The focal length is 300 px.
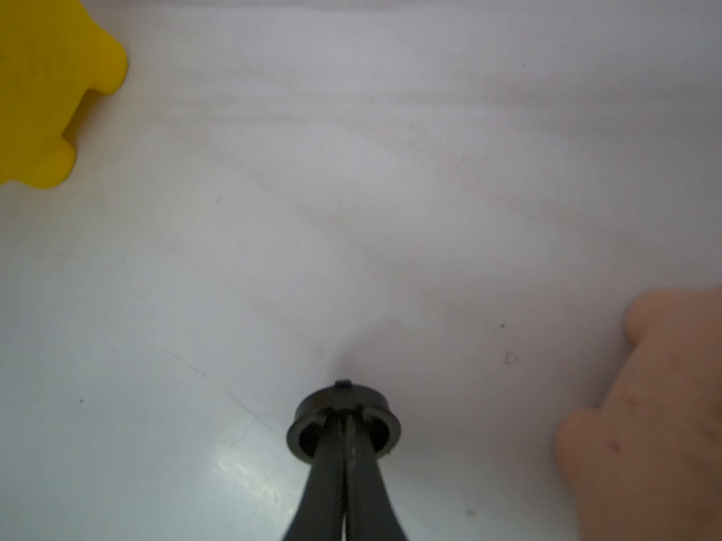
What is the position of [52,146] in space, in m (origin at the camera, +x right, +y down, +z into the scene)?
(-0.125, -0.047, 0.113)

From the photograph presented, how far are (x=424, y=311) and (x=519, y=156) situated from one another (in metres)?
0.068

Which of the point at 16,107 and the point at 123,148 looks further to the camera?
the point at 123,148

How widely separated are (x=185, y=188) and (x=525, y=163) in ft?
0.457

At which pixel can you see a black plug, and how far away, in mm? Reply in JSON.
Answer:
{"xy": [359, 397], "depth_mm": 93}

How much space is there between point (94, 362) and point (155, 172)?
0.079m

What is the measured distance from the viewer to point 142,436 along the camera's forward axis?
11.8 centimetres

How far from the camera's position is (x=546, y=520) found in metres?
0.112

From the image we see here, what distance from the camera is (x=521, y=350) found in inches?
4.56

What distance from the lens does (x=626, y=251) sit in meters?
0.117

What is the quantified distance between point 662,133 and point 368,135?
0.111 metres

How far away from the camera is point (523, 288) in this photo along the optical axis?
0.385 ft

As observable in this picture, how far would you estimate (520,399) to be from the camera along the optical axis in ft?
0.376

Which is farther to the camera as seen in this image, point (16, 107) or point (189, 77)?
point (189, 77)

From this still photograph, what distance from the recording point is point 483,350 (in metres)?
0.116

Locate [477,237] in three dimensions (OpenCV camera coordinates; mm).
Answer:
(44, -12, 119)

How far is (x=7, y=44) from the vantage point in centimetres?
8.4
